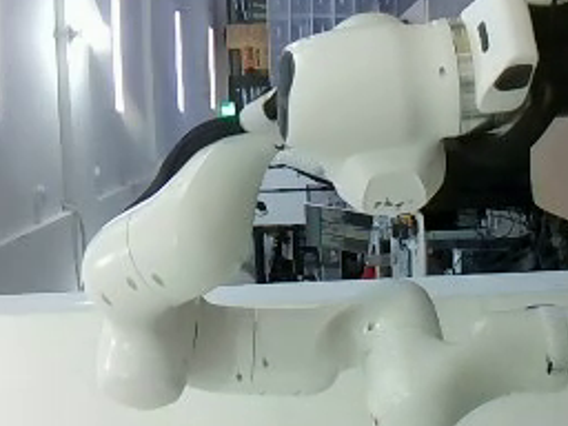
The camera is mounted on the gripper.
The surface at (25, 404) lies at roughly 1.98 m from the camera.
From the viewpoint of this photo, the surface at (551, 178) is 1.15 m away.
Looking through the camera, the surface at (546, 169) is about 1.18 m away.
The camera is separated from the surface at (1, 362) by 1.97 m.
